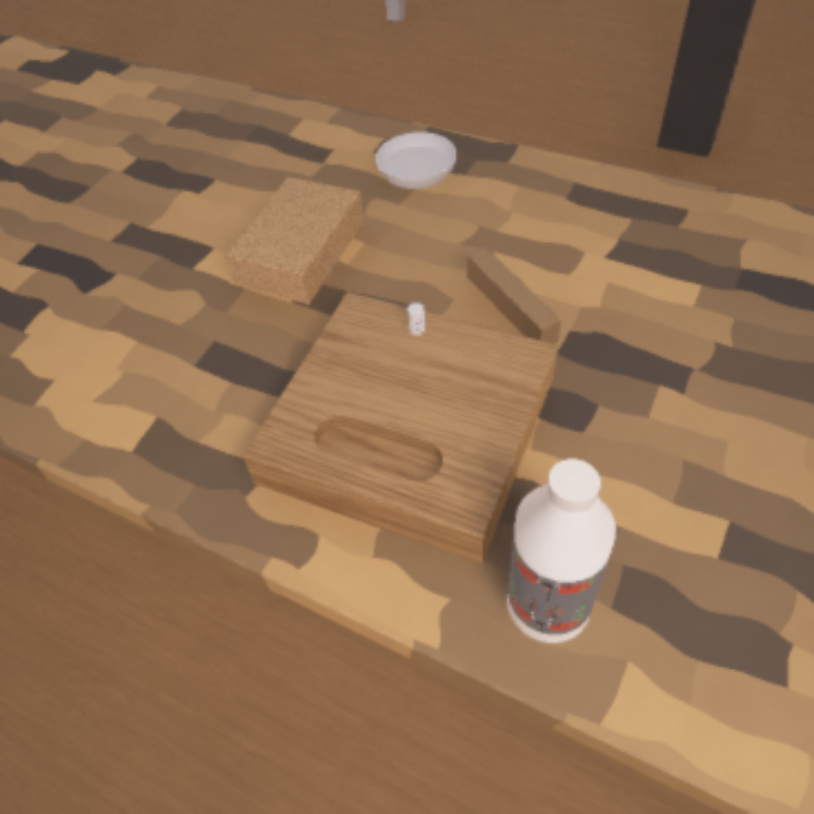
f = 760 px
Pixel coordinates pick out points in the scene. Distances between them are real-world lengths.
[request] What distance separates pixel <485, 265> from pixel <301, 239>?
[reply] Around 20.1 cm.
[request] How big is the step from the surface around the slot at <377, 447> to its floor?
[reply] Around 1.6 cm.
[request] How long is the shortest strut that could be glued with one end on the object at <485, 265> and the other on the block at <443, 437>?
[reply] Around 2.6 cm.
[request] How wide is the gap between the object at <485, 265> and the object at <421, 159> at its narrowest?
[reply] Around 15.7 cm.
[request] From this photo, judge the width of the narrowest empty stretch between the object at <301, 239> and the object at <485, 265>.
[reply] Around 14.7 cm.
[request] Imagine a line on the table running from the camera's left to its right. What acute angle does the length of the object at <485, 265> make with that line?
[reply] Around 60°.
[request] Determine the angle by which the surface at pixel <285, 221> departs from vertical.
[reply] Around 90°.
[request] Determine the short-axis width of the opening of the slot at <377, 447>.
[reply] Around 4.1 cm.
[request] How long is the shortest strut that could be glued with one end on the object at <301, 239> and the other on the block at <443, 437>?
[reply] Around 5.7 cm.
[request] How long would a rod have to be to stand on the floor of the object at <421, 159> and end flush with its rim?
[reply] Around 1.6 cm.
